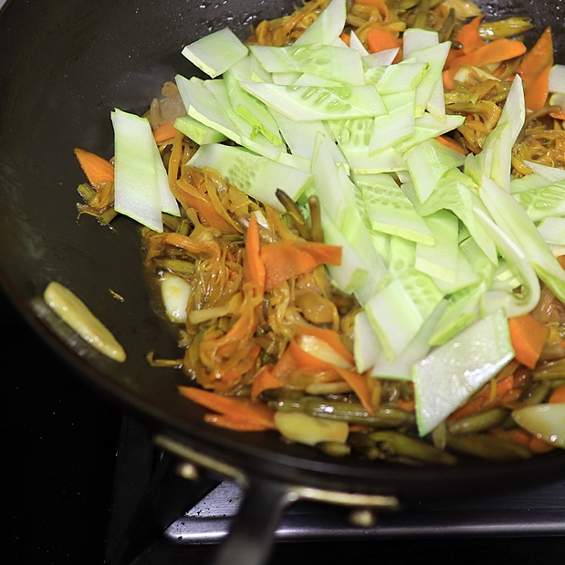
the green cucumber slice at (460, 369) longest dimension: 51 millimeters.
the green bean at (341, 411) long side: 55 millimeters.
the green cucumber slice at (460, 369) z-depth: 380 millimeters.
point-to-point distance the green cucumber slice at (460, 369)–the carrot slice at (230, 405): 82 millimeters.
